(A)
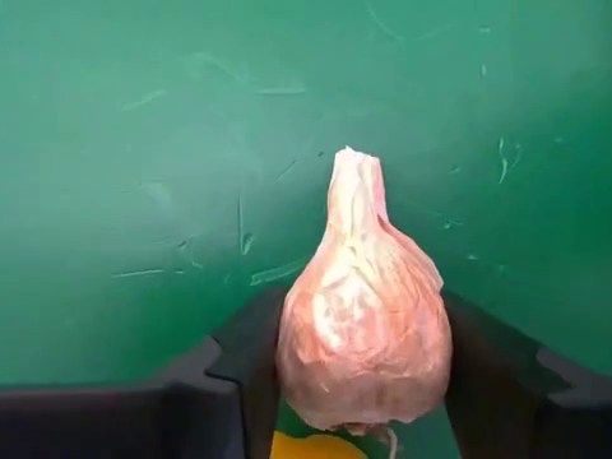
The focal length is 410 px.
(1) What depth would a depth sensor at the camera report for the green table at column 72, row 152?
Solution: 12.2 cm
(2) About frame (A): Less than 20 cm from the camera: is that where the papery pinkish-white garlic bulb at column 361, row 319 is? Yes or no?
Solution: yes
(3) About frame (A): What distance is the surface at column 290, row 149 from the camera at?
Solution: 12.1 cm
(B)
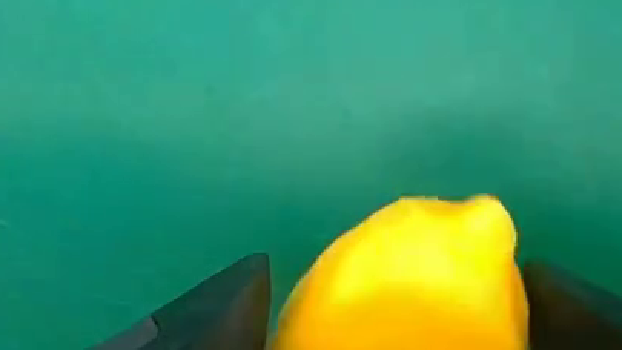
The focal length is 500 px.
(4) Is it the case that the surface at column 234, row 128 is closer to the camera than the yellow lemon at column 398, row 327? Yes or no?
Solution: no
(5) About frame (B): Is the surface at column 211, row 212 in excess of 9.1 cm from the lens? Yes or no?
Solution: yes
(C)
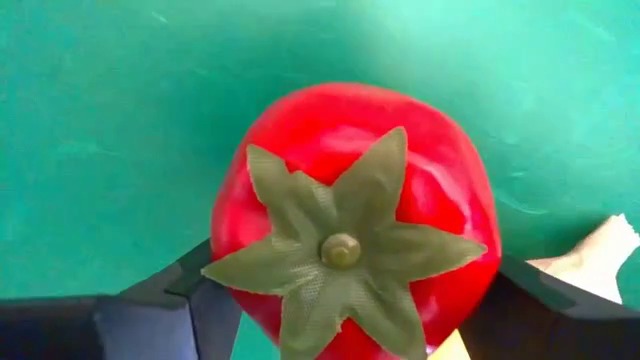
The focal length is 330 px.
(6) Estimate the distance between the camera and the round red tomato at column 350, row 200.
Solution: 6.4 cm
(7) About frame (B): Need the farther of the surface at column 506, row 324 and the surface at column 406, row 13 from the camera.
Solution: the surface at column 406, row 13
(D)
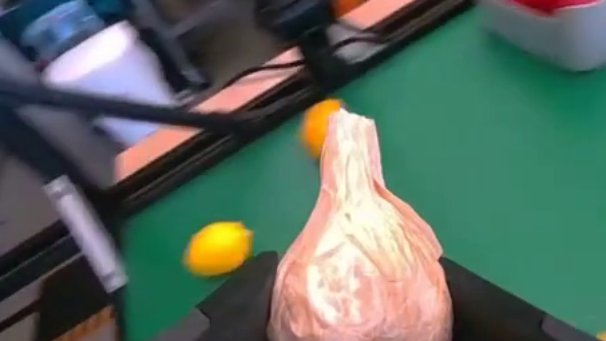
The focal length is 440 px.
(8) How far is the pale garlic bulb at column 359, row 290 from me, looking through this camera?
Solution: 8.2 cm
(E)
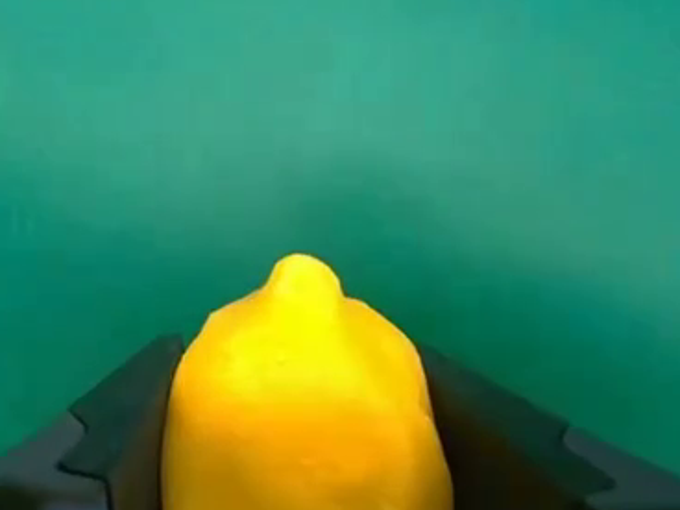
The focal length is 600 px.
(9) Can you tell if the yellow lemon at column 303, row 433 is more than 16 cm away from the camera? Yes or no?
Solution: no
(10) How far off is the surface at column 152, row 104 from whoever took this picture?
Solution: 14.2 cm
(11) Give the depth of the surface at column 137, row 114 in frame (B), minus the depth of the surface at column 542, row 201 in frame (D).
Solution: -22.1 cm
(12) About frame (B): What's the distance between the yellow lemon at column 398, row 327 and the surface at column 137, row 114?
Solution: 10.0 cm
